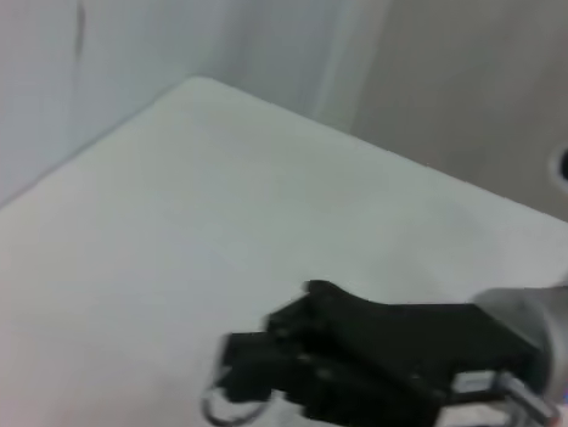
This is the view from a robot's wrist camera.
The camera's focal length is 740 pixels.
The spot at pixel (363, 364) is less than 75 centimeters from camera, true? -> Yes
Please tell me the depth of the spot at pixel (26, 314) as seen from the camera. Use cm. -> 52.3 centimeters
How long would a straight line from the spot at pixel (363, 364) to the spot at pixel (546, 281) be? Use cm. -> 39.8 centimeters
between the spot at pixel (528, 359) and the spot at pixel (129, 10) which is further from camera -> The spot at pixel (129, 10)
The spot at pixel (546, 281): less than 100 centimeters from camera? -> Yes
Give me the depth of the spot at pixel (521, 305). Use cm. -> 38.8 centimeters
How far into the scene is the spot at pixel (545, 313), counting from the camera? Use cm. -> 38.1 centimeters
The spot at pixel (26, 314) to the spot at pixel (129, 10), how far? Use cm. -> 26.2 centimeters
